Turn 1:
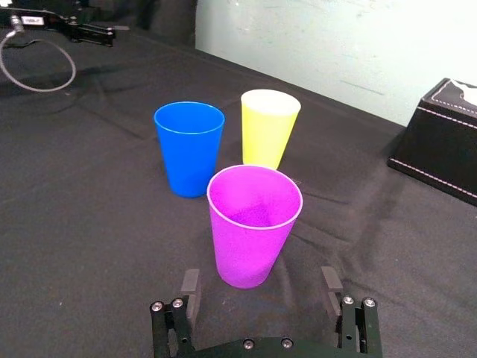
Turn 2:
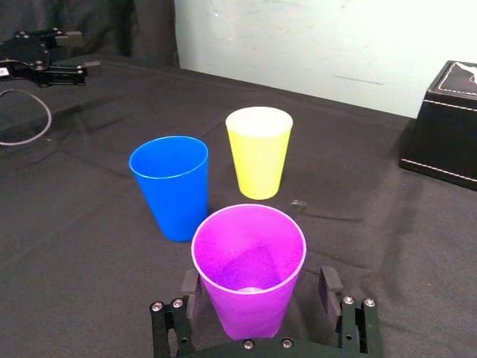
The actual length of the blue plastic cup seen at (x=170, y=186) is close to 9 centimetres.
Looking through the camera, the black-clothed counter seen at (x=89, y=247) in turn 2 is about 27 centimetres away.
